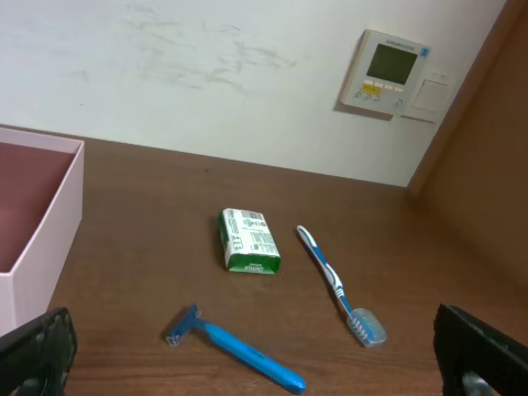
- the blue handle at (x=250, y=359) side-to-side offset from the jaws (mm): right by 3
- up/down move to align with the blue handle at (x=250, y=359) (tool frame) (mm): down by 163
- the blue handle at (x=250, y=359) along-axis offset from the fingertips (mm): 132
